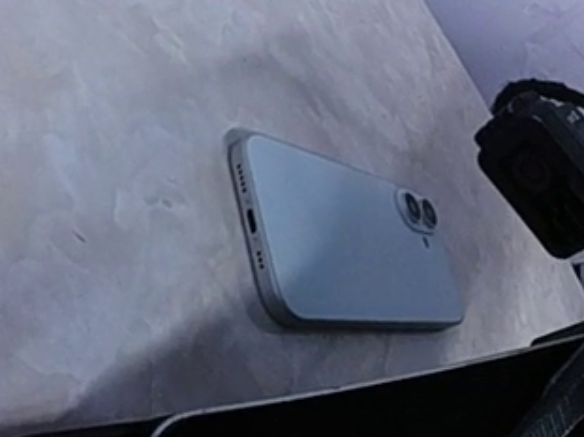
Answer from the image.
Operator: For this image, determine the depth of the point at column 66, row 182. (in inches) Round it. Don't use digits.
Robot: Seven inches.
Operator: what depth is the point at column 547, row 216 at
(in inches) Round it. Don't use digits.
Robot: Eight inches.
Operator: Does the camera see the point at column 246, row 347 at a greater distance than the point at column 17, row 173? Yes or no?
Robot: Yes.
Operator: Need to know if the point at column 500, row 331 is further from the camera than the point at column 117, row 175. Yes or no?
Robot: Yes.
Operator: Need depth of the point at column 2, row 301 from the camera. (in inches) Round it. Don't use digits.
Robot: Five inches.
